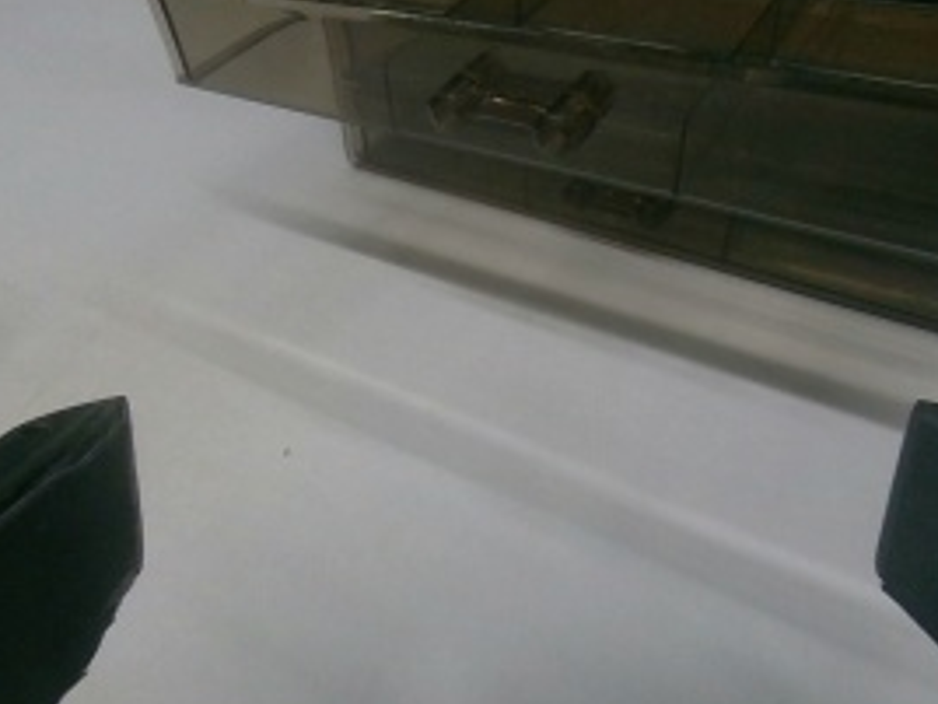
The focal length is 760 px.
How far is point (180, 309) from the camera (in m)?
0.255
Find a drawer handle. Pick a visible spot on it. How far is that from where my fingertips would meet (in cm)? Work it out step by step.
Where the fingertips would meet: pixel (489, 429), depth ~ 11.2 cm
Drawer handle: pixel (484, 96), depth ~ 16.6 cm
Forward = object depth - fingertip depth = 16.6 - 11.2 = 5.4 cm
Right of the fingertips ~ 0.3 cm
Down from the fingertips ~ -7.0 cm
Total distance = sqrt(forward**2 + right**2 + down**2) = sqrt(5.4**2 + 0.3**2 + (-7.0)**2) = 8.8 cm
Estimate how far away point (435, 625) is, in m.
0.167
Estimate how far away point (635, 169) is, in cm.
16.1
